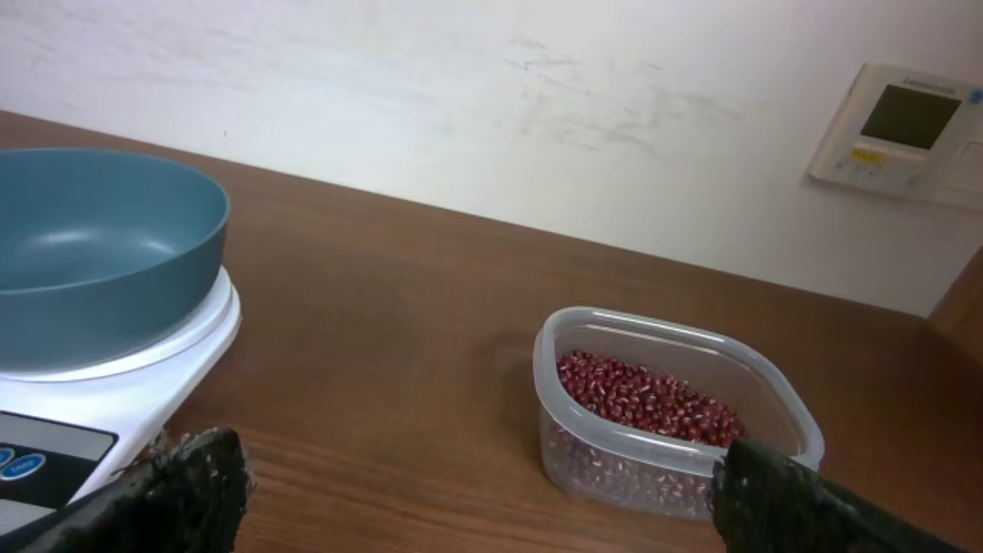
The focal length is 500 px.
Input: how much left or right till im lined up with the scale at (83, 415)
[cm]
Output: 20.4 cm to the left
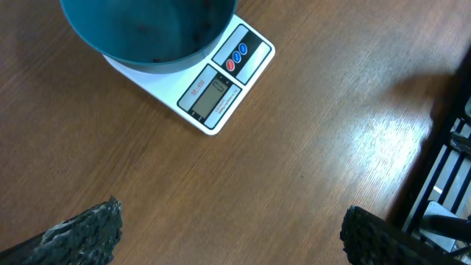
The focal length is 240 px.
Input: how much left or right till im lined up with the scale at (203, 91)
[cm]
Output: 4.1 cm to the left
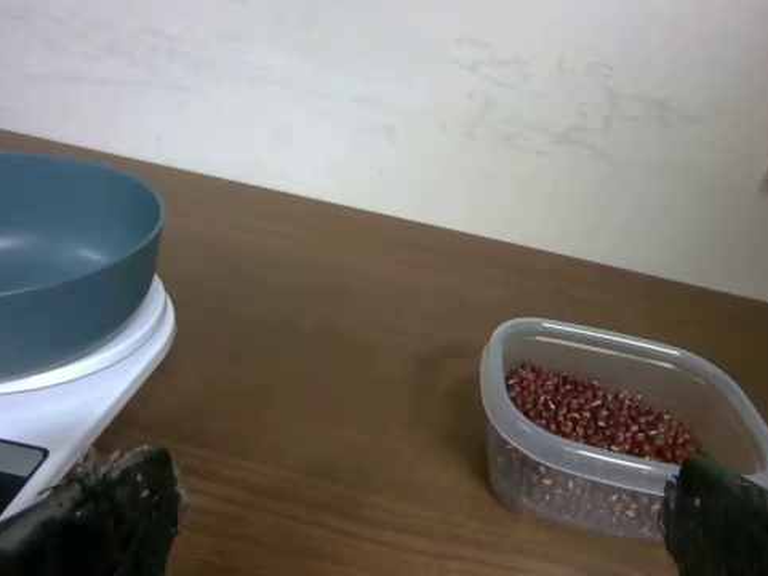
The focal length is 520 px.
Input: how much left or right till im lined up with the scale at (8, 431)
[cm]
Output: 20.4 cm to the left
